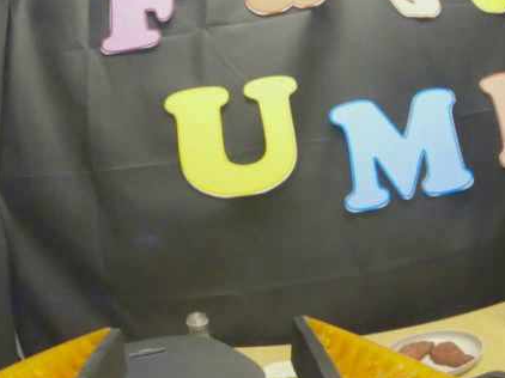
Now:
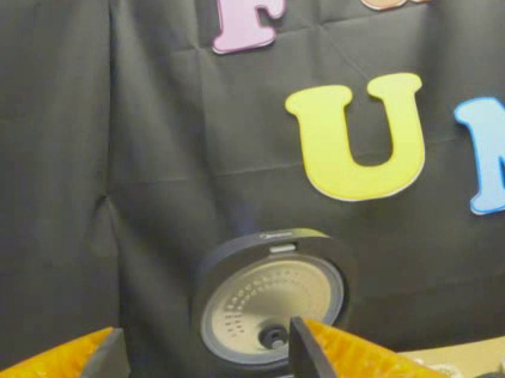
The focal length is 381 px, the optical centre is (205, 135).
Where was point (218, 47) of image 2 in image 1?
[106, 48]
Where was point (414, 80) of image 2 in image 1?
[290, 83]
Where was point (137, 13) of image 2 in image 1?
[34, 13]
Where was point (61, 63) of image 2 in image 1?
out of view
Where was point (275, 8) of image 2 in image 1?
[164, 12]
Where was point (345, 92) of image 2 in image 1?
[222, 93]
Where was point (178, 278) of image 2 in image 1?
[64, 269]
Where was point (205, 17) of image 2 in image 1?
[96, 19]
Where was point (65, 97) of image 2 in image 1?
out of view
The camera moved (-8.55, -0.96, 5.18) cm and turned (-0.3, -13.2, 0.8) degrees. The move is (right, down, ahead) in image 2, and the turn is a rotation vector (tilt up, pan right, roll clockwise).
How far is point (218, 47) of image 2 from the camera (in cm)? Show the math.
In image 1: (106, 48)
Lens distortion: too large to triangulate
Depth ≈ 108.5 cm
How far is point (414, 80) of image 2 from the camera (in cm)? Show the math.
In image 1: (290, 83)
Lens distortion: too large to triangulate
Depth ≈ 83.4 cm
